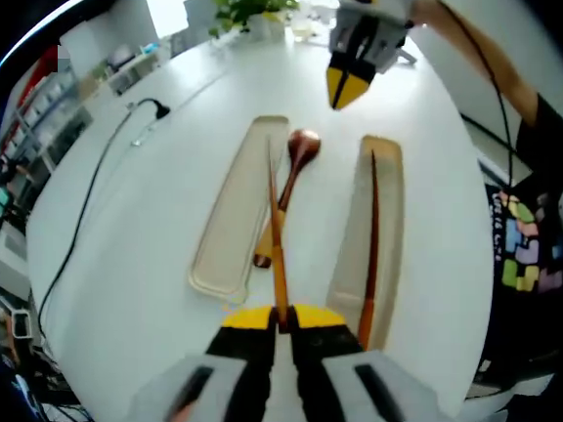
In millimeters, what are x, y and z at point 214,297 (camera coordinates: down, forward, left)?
(75, 161, 59)

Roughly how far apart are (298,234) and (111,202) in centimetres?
28.9

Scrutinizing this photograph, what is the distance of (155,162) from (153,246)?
0.478ft

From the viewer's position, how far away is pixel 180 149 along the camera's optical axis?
0.273 metres

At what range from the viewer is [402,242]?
0.166 metres

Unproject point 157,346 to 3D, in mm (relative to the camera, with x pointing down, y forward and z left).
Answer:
(128, 136, 119)

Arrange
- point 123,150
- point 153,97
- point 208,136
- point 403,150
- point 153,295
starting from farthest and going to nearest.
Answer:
point 153,97, point 123,150, point 208,136, point 403,150, point 153,295

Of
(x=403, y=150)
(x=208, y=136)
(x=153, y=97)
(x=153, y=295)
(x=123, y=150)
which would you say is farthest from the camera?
(x=153, y=97)

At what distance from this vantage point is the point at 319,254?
173 mm

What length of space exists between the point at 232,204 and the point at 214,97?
0.280m

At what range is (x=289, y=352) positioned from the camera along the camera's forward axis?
13.3 cm

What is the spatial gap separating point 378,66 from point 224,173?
0.212 m

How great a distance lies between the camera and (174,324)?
0.487 ft

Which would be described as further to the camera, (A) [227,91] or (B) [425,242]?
(A) [227,91]

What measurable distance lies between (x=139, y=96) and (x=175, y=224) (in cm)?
61.9

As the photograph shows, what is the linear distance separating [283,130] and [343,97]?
98 mm

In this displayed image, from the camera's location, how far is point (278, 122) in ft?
0.898

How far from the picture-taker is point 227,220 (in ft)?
0.654

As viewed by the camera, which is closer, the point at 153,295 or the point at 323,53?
the point at 153,295

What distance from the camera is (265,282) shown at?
6.47 inches

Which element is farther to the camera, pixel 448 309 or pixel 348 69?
pixel 348 69

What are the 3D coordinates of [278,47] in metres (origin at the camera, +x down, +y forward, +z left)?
(-0.560, 0.536, 0.015)

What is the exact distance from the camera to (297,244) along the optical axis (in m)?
0.179
